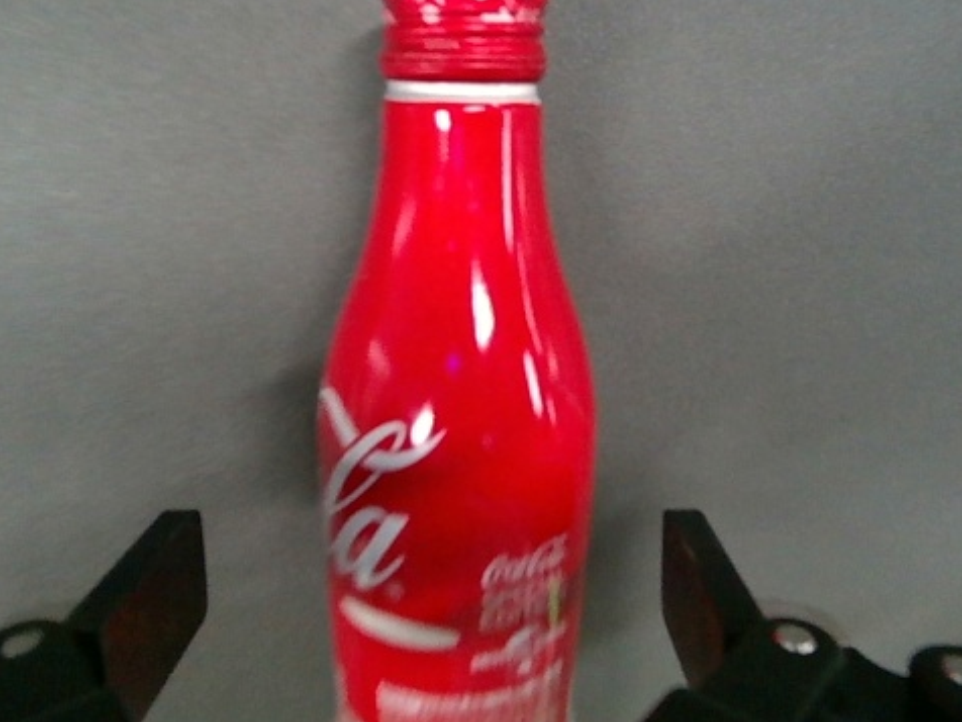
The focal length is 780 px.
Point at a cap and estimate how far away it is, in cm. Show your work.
Location: (461, 23)
Opposite edges: (385, 25), (544, 25)
Apparent size = 544 - 385 = 159 px
Physical size ≈ 2.5 cm
Depth = focal length * physical size / apparent size = 780 * 2.5 / 159 = 12.3 cm
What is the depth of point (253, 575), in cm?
17.0
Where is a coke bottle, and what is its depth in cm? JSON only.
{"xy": [455, 441], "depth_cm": 11.7}
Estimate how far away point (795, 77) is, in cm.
15.7
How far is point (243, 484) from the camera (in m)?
0.17
